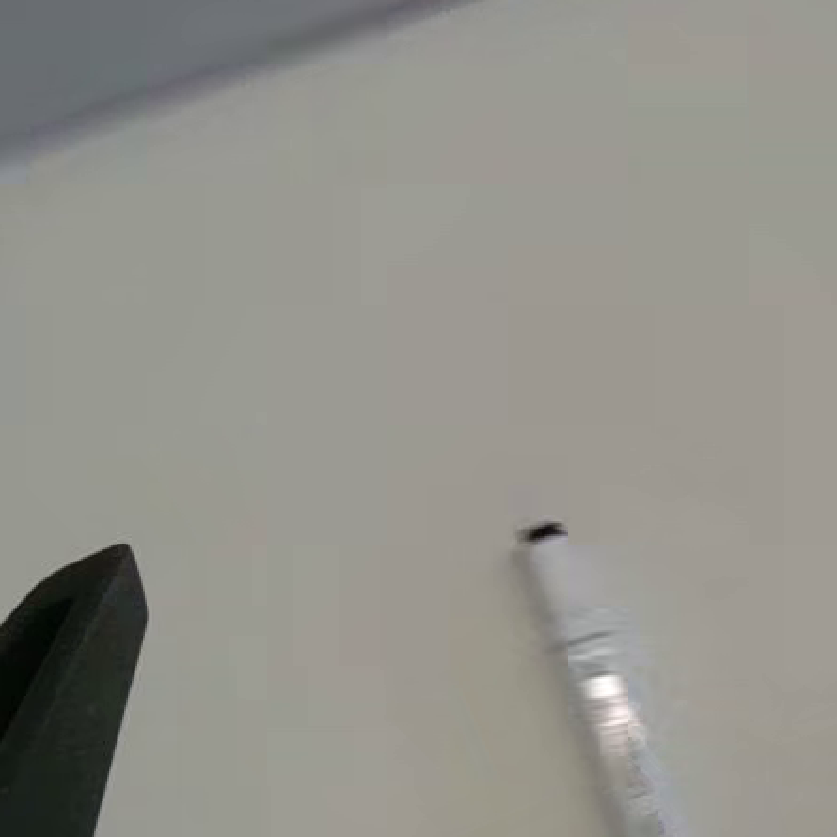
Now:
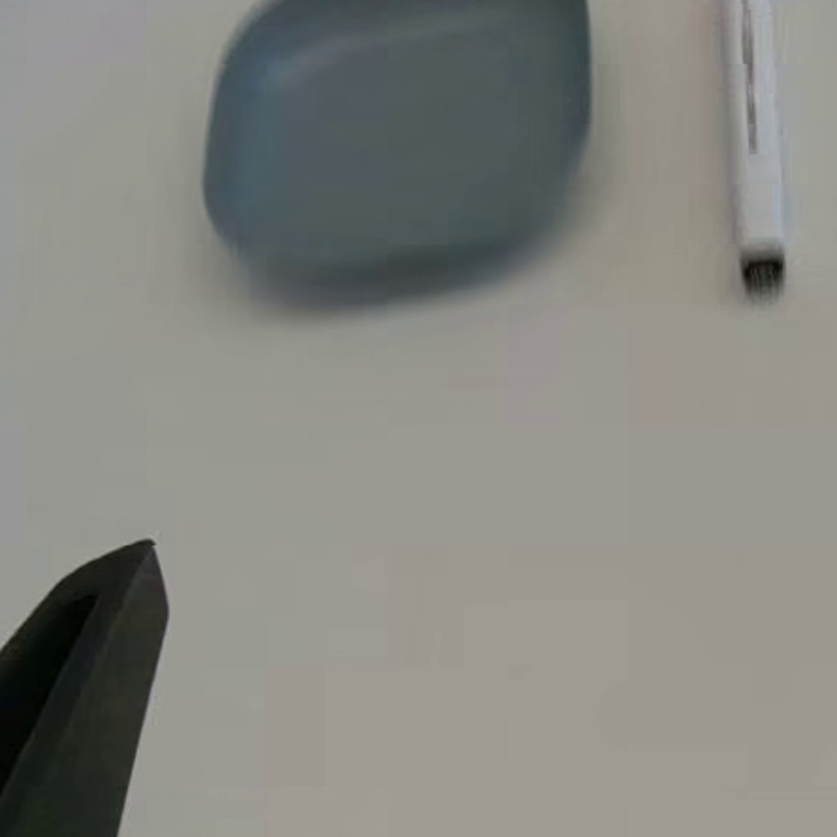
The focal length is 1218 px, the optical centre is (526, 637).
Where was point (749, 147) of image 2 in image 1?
out of view
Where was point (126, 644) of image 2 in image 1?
on the gripper
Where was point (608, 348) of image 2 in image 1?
out of view
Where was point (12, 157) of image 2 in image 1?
out of view
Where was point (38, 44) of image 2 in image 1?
out of view
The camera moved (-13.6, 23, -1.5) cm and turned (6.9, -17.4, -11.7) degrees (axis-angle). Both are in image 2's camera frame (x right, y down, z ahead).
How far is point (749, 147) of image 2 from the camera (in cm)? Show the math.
In image 1: out of view, so can't triangulate
Depth by eye ≈ 38.1 cm
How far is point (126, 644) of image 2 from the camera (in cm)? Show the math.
In image 1: it moves with the camera, so can't triangulate
Depth by eye ≈ 11.0 cm
